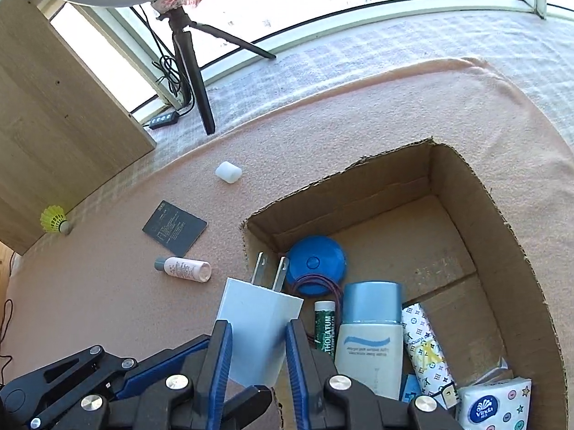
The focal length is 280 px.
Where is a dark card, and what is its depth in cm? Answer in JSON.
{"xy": [175, 233], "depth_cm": 32.5}
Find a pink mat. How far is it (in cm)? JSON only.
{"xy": [109, 268], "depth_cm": 36.3}
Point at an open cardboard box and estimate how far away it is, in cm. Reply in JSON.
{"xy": [500, 231], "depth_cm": 12.9}
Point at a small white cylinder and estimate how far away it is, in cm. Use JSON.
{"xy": [229, 172], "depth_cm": 31.1}
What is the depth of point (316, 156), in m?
0.281
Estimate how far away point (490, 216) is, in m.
0.136
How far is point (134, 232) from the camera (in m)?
0.365
